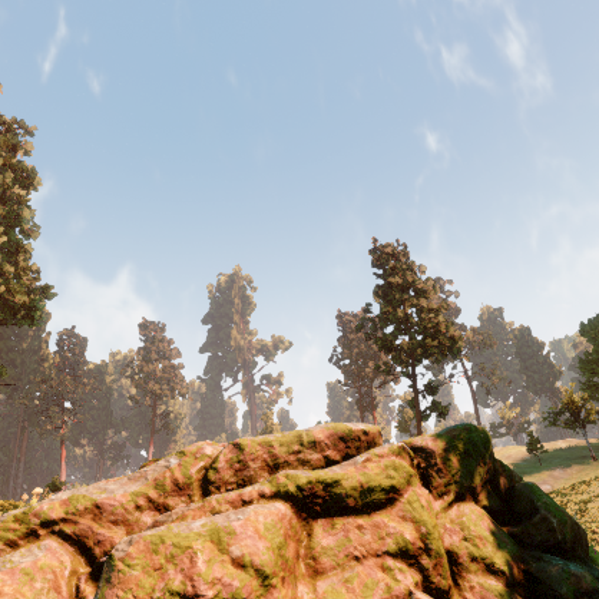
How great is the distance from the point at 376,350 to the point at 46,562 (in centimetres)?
6477

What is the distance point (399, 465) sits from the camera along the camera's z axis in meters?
6.13

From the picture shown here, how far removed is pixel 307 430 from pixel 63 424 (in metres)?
78.4

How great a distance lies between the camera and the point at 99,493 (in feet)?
20.6

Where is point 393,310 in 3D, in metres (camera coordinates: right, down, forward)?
(8.06, 1.10, 37.77)

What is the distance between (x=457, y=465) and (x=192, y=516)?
158 inches

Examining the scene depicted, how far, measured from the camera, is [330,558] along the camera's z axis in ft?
17.4

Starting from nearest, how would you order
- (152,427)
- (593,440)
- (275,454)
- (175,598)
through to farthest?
(175,598) → (275,454) → (593,440) → (152,427)

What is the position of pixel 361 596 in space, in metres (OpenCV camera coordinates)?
(0.73, 3.47, 4.92)

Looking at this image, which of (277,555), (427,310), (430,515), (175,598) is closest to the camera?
(175,598)

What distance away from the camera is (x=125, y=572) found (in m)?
4.54

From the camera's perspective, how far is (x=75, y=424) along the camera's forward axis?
7941 cm

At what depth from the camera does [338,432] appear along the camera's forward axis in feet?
22.8

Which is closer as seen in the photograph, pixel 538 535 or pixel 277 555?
pixel 277 555

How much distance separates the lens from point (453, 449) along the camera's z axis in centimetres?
683

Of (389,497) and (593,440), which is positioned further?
(593,440)

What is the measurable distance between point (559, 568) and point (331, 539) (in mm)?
3342

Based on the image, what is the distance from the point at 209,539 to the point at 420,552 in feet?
8.86

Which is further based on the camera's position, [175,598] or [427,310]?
[427,310]

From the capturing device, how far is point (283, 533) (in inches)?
202

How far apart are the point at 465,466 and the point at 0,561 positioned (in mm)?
6277

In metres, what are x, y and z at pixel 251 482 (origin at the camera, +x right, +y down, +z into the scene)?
(-0.65, 2.65, 6.44)

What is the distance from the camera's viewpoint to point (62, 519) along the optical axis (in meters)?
6.01
